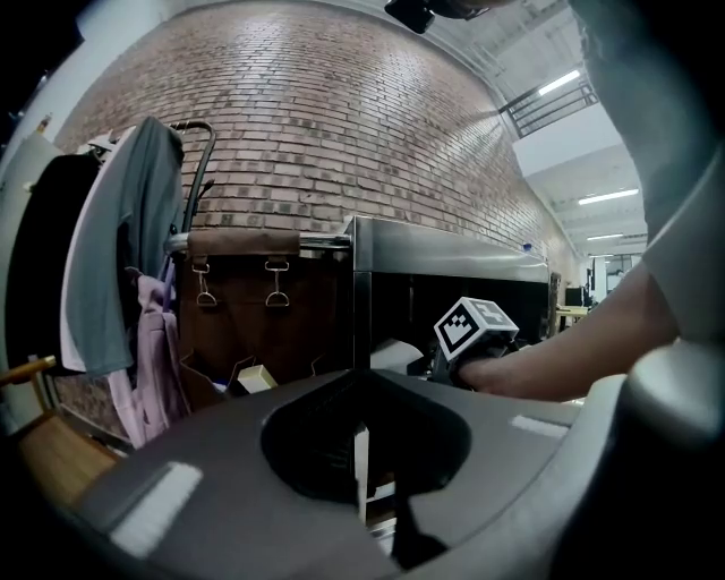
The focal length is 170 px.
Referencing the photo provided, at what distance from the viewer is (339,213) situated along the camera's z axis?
0.687 meters

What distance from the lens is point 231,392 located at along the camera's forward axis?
0.500ft

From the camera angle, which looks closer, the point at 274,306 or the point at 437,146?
the point at 274,306

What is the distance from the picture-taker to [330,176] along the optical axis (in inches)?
26.37

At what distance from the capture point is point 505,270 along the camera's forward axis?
33.0 centimetres

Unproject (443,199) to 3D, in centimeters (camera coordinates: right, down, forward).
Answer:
(48.6, -52.9, 91.6)

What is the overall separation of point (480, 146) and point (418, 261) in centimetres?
190.5

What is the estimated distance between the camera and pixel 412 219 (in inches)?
32.51

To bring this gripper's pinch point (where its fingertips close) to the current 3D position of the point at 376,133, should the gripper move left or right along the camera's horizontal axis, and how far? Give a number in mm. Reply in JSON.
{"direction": "right", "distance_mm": 67}

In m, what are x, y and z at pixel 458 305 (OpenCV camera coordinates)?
(0.134, 0.026, 0.223)

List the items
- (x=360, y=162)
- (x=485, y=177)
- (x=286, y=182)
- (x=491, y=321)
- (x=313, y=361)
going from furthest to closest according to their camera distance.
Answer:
(x=485, y=177) → (x=360, y=162) → (x=286, y=182) → (x=313, y=361) → (x=491, y=321)

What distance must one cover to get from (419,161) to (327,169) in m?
0.577

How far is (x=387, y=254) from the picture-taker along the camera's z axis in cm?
23.5

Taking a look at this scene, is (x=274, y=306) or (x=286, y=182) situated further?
(x=286, y=182)

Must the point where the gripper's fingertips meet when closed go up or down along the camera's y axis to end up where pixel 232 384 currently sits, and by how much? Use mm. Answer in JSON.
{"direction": "down", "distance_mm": 61}

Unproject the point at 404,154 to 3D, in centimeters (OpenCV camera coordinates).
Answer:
(23.9, -75.8, 82.1)

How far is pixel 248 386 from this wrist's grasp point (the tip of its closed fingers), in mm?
157

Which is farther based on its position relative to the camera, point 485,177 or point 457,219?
point 485,177

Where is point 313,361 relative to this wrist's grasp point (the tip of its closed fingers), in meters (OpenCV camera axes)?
(-0.083, 0.059, 0.129)

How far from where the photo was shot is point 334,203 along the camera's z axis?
67.9cm

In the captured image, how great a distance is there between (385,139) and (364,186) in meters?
0.377

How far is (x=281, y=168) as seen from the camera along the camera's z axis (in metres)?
0.592

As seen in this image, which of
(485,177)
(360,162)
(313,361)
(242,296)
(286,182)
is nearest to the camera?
(242,296)

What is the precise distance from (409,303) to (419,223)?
0.429m

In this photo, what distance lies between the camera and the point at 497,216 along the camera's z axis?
3.838ft

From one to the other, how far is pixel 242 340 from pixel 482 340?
12.30 inches

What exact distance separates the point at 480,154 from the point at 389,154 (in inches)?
44.28
